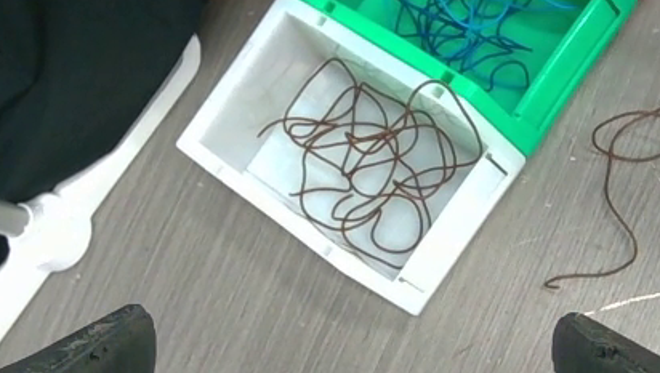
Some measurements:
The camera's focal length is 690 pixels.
The camera sees pixel 519,370 at a depth of 426 mm.
Out of pixel 69,247 and pixel 250,44, the one further from the camera is pixel 69,247.
The direct distance between pixel 655,119 and pixel 519,370 works out to 182 mm.
The range from the camera to pixel 655,119 is 435 mm.
